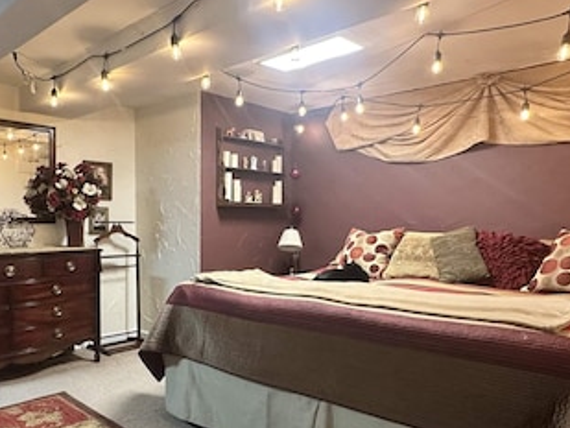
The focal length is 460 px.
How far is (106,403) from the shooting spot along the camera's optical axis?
2.61m

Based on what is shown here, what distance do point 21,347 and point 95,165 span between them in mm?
1761

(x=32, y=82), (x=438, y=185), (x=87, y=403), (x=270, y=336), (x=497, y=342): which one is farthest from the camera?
(x=438, y=185)

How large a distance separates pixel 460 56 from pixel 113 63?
2.23m

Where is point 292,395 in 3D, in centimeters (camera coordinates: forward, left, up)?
(202, -2, -83)

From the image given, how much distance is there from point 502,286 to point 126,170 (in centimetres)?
319

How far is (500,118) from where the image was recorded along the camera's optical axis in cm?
377

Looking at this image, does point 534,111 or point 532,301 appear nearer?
point 532,301

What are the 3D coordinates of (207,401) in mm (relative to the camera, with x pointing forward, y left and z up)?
(2310, 428, -1010)

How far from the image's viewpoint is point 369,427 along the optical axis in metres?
1.81

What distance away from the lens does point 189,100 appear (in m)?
3.95

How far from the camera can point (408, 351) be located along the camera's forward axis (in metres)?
1.76

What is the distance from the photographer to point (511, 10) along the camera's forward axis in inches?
106

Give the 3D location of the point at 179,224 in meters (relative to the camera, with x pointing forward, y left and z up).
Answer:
(4.00, 0.98, -0.11)

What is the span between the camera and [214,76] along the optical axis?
3516 mm

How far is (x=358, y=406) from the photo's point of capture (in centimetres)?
183

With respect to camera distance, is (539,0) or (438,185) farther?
(438,185)

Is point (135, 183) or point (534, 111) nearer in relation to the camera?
point (534, 111)

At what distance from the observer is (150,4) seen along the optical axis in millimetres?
2320

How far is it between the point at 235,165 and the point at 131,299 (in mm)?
1625

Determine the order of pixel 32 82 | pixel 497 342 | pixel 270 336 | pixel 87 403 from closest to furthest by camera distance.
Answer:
1. pixel 497 342
2. pixel 270 336
3. pixel 87 403
4. pixel 32 82

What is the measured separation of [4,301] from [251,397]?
192 centimetres

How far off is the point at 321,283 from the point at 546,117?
2076 millimetres
